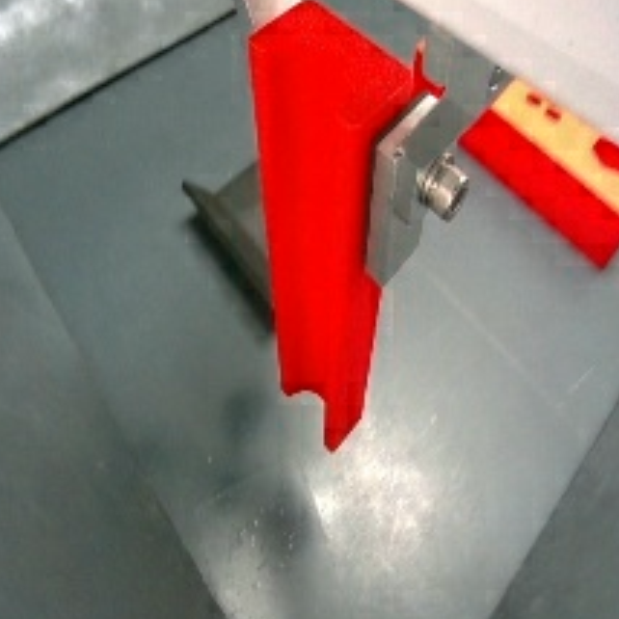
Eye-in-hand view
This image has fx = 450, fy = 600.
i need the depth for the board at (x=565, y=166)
It's 14.9 in away.
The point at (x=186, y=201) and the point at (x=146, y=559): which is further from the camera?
Farther: the point at (x=186, y=201)
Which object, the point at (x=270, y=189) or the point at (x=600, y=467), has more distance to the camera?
The point at (x=600, y=467) is further.
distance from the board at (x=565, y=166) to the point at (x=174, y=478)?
About 14.4 in apart.
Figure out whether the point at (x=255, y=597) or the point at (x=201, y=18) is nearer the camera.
The point at (x=255, y=597) is closer.
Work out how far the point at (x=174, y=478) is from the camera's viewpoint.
It's roughly 12.4 in from the lens.
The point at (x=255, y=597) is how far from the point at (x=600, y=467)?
Straight line: 9.5 in.
